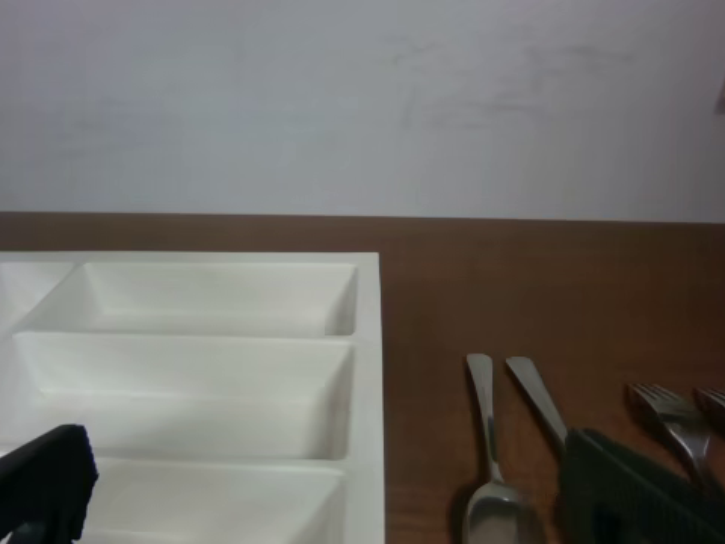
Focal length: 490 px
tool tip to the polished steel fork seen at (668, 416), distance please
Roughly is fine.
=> Looks like 31 cm.
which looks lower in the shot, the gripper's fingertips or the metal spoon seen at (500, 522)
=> In the shot, the metal spoon seen at (500, 522) appears lower than the gripper's fingertips.
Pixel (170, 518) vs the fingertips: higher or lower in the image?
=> In the image, pixel (170, 518) appears lower than the fingertips.
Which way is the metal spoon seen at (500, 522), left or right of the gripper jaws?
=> Easy: right.
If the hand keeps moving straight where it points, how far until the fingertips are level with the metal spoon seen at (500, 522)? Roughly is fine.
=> It's 11 cm.
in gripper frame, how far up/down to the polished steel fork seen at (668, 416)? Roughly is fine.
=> The gripper should go 14 cm down.
